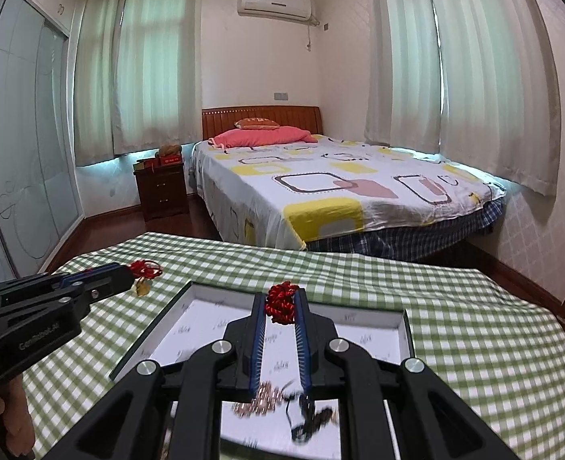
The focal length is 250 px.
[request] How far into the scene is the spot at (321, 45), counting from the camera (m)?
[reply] 2.30 metres
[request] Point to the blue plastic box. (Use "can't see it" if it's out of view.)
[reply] can't see it
